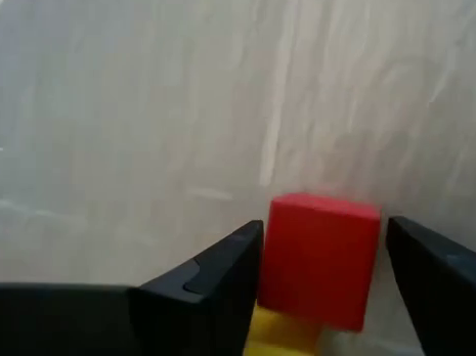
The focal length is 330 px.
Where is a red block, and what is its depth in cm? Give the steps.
Pixel: (323, 228)
Edges: (264, 251), (371, 269)
Apparent span = √((371 − 264)² + (269 − 251)²) = 109 px
Real span ≈ 2.9 cm
Depth = focal length × real span / apparent span = 330 × 2.9 / 109 = 8.8 cm
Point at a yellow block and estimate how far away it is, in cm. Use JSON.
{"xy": [283, 336], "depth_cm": 9.9}
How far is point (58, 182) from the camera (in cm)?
13.3
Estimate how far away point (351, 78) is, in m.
0.11
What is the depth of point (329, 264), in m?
0.09
